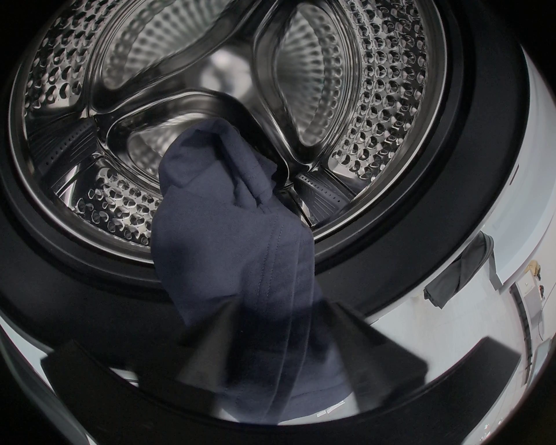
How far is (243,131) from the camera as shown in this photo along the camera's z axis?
0.235 meters

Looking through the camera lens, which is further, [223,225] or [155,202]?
[155,202]

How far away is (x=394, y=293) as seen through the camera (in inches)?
3.04

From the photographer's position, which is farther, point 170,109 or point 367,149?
point 367,149

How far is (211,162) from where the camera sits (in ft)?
0.408

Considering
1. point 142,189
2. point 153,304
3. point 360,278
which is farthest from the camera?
point 142,189

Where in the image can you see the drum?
(346, 87)

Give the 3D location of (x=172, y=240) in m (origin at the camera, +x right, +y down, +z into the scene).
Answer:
(-0.070, 0.012, 0.088)

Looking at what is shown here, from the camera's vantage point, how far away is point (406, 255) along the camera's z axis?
0.284ft

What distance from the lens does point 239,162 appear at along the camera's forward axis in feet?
0.412

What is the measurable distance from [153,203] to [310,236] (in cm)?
28.1

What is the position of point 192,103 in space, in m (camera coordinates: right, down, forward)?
(-0.134, -0.186, 0.178)

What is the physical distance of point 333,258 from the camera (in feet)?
0.384

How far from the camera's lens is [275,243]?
108 millimetres

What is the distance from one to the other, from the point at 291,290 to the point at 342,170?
0.276 metres

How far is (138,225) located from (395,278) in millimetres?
318

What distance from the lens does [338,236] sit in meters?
0.125

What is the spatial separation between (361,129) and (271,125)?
0.176 metres
